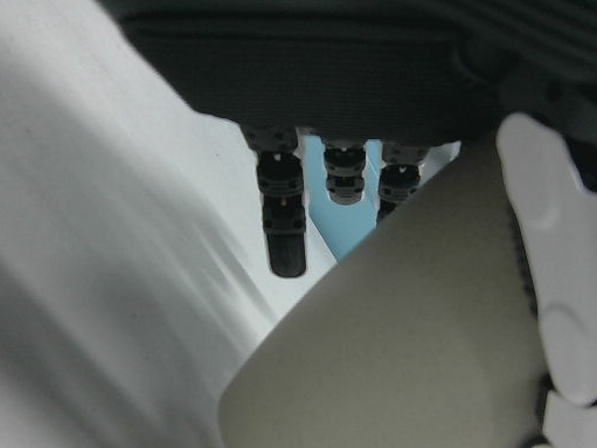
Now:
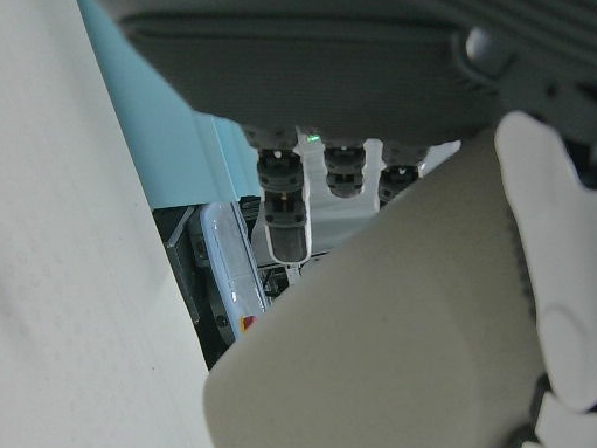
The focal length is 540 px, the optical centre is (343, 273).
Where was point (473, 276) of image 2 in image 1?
moved
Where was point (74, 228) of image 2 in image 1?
hidden
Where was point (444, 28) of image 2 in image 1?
on the gripper
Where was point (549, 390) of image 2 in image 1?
on the gripper
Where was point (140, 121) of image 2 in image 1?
[335, 227]
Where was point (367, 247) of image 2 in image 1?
moved
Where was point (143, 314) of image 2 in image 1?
hidden
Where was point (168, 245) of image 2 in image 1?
hidden
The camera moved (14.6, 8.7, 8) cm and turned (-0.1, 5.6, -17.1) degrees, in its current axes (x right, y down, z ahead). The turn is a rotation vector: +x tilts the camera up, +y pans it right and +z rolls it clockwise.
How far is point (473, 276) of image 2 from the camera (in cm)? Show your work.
Same point in image 1: it moved, so can't triangulate
Depth by eye: about 10.2 cm
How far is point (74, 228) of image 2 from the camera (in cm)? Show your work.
Same point in image 1: hidden, so can't triangulate
Depth by eye: about 39.5 cm
